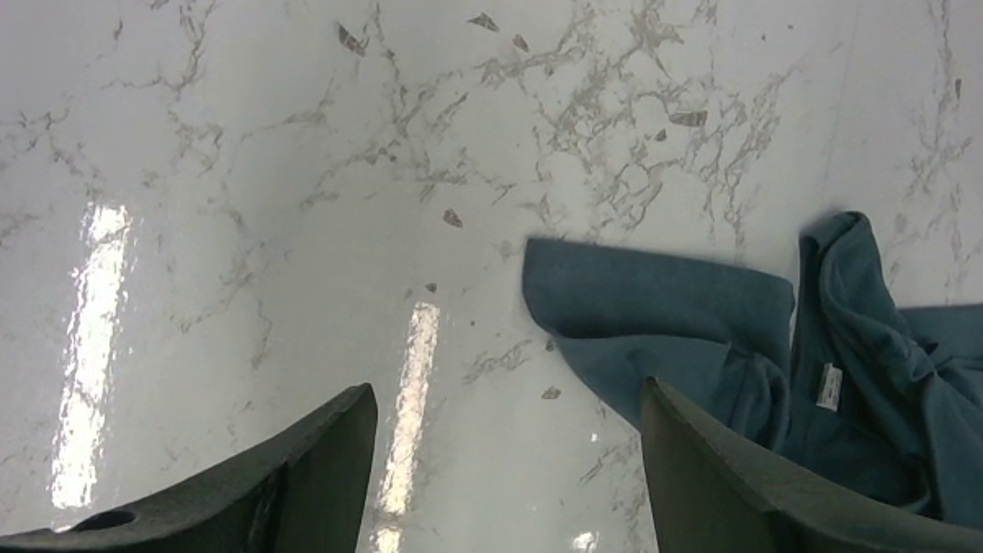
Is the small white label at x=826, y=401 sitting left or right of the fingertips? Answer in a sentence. In this image, the small white label at x=826, y=401 sits on the gripper's right.
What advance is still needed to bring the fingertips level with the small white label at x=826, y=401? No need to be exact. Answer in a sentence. Looking down the gripper's axis, the fingertips are behind the small white label at x=826, y=401 by 0.13 metres.
